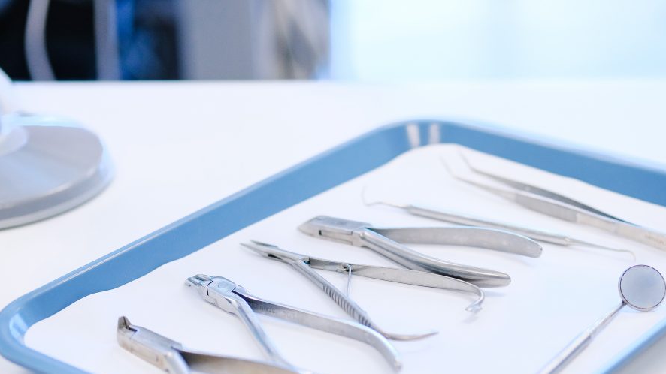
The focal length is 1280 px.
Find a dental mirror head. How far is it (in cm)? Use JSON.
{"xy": [642, 288], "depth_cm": 60.3}
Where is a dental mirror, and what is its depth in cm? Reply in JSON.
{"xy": [631, 293], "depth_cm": 60.2}
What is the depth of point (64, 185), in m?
0.74
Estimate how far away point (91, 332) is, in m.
0.61
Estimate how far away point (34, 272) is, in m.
0.69
